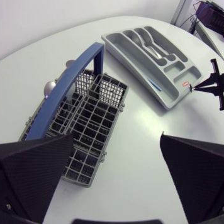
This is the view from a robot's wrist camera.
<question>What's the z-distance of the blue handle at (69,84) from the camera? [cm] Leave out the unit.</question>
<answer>16.4</answer>
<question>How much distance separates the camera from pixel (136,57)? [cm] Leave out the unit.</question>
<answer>50.2</answer>
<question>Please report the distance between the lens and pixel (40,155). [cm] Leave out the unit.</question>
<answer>6.4</answer>
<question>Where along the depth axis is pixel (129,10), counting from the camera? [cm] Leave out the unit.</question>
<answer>72.4</answer>
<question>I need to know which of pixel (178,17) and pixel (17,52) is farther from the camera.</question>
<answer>pixel (178,17)</answer>
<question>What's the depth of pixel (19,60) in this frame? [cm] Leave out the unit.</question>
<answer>44.9</answer>
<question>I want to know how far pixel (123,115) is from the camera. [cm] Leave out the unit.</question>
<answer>40.0</answer>
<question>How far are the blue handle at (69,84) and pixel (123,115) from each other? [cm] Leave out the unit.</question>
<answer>25.3</answer>
